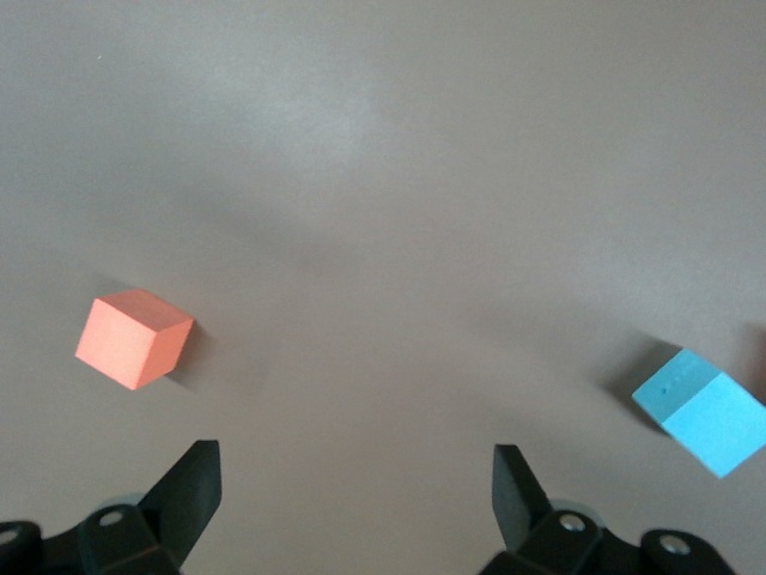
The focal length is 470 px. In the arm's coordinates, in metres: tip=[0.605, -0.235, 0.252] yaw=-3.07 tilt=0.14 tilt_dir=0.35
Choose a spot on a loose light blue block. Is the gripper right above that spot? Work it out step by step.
Loose light blue block: at (704, 411)
Spot straight below the gripper: (413, 325)
Error right in the picture ≈ 0.217 m
Error up in the picture ≈ -0.051 m
Picture right, in the arm's axes = (cos(yaw), sin(yaw)) = (cos(-3.07), sin(-3.07)) = (-0.997, -0.072)
Picture up, in the arm's axes = (-sin(yaw), cos(yaw)) = (0.072, -0.997)
Move = error right * picture right + error up * picture up = 0.217 * (-0.997, -0.072) + (-0.051) * (0.072, -0.997) = (-0.220, 0.035) m
Goal = tip + move = (0.605, -0.235) + (-0.220, 0.035) = (0.385, -0.200) m
Length of the move = sqrt((-0.220)^2 + 0.035^2) = 0.223 m
Lined up (within 0.02 m)? 0.223 >= 0.02, so no
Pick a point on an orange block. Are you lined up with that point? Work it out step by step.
Orange block: at (132, 339)
Spot straight below the gripper: (413, 325)
Error right in the picture ≈ -0.237 m
Error up in the picture ≈ -0.002 m
Picture right, in the arm's axes = (cos(yaw), sin(yaw)) = (cos(-3.07), sin(-3.07)) = (-0.997, -0.072)
Picture up, in the arm's axes = (-sin(yaw), cos(yaw)) = (0.072, -0.997)
Move = error right * picture right + error up * picture up = -0.237 * (-0.997, -0.072) + (-0.002) * (0.072, -0.997) = (0.236, 0.019) m
Goal = tip + move = (0.605, -0.235) + (0.236, 0.019) = (0.841, -0.216) m
Length of the move = sqrt(0.236^2 + 0.019^2) = 0.237 m
Lined up (within 0.02 m)? 0.237 >= 0.02, so no
